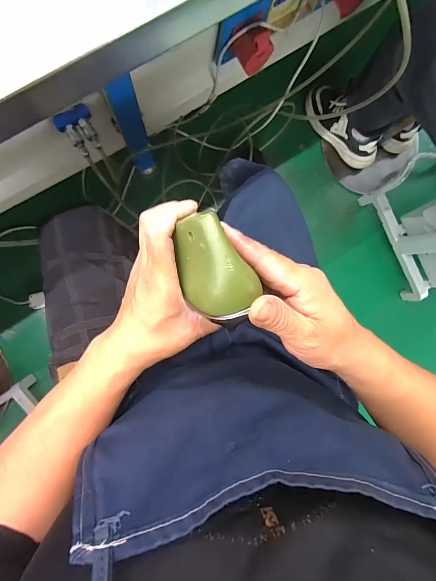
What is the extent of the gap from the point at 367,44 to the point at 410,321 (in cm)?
93.3

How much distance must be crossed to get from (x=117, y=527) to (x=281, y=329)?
15.9 centimetres

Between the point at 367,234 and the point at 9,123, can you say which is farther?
the point at 367,234

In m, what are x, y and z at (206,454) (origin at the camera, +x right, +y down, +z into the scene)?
(-0.009, 0.121, 0.229)

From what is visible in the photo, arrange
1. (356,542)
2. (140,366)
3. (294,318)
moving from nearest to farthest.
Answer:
(356,542) → (294,318) → (140,366)

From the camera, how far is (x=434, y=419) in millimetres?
270

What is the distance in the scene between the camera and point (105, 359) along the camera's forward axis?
0.280 metres

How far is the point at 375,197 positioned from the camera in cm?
100.6

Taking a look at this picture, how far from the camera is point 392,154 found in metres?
1.080

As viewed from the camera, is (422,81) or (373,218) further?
(373,218)

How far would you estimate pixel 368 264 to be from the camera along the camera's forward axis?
3.818ft

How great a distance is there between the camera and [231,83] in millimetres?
738

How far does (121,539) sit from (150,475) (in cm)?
4.1

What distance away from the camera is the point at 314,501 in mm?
203

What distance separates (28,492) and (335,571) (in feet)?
0.765

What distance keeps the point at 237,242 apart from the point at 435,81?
62.5cm

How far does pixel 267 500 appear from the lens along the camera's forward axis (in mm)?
208

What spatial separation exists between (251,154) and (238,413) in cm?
79.3

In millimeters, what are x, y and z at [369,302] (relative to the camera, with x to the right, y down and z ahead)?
(597, 48, 1226)

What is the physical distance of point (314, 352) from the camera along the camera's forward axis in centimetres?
24.0

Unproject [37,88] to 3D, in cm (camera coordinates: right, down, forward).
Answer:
(-16.7, -18.7, 28.8)

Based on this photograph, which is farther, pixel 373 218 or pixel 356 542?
pixel 373 218

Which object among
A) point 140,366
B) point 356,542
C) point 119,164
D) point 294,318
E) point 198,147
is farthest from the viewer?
point 198,147
